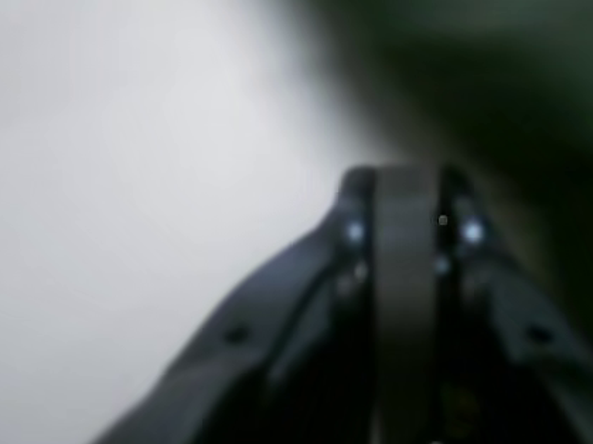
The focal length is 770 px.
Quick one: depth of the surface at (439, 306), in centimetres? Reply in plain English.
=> From the lens, the surface at (439, 306) is about 9.4 cm away.
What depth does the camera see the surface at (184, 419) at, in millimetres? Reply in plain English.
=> The camera sees the surface at (184, 419) at a depth of 71 mm.
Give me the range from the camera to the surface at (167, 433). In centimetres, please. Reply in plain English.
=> The depth of the surface at (167, 433) is 6.9 cm.
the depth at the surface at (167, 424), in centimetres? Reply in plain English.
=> Along the camera's viewing axis, the surface at (167, 424) is 7.0 cm out.
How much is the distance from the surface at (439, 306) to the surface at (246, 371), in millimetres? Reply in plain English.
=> A string stretched from the surface at (439, 306) to the surface at (246, 371) would measure 29 mm.
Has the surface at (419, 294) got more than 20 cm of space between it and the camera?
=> No.
